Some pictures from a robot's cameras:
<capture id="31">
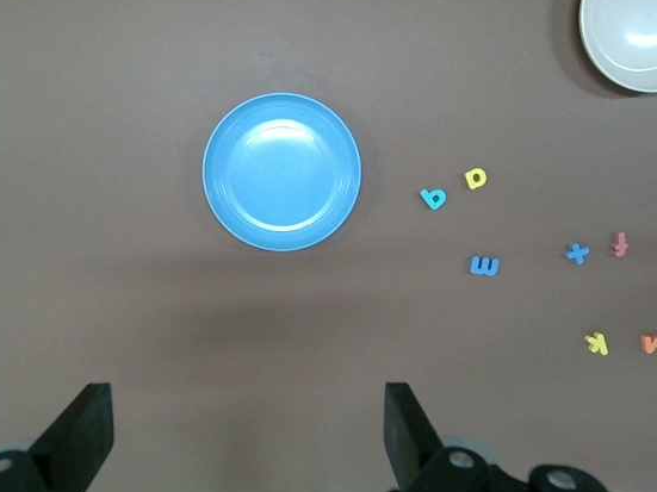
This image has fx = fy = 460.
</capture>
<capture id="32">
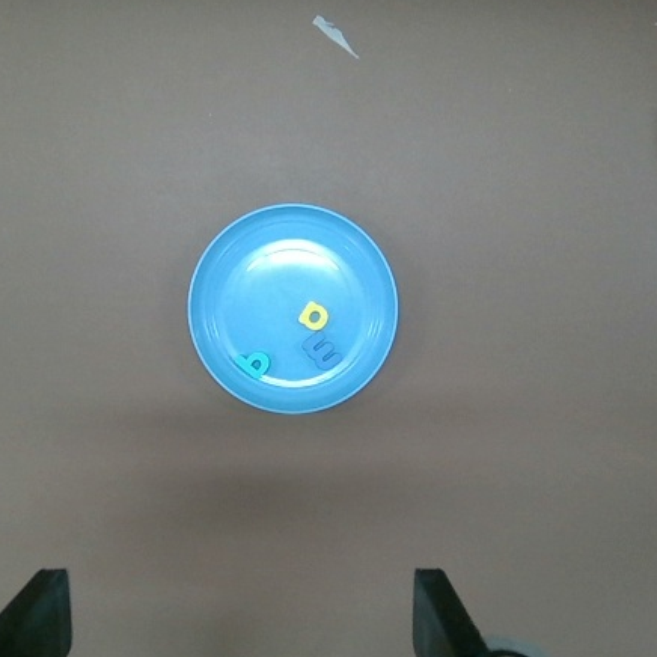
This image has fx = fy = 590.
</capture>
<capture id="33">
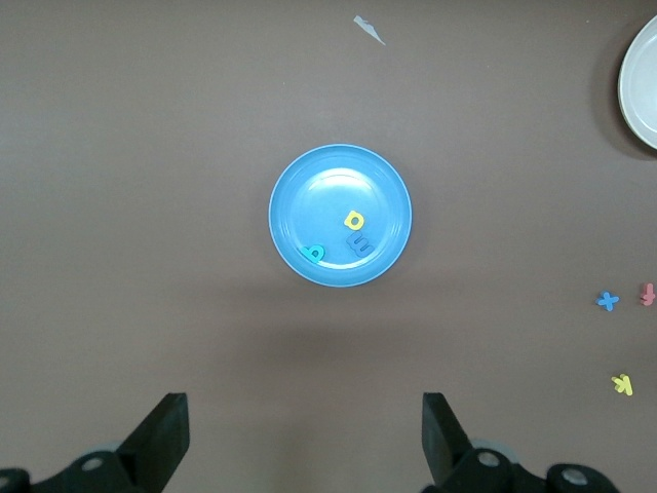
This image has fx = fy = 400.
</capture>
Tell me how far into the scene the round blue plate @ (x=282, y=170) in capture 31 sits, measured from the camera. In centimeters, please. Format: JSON {"value_cm": 59.4}
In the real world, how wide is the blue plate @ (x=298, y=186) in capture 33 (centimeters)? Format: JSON {"value_cm": 19.9}
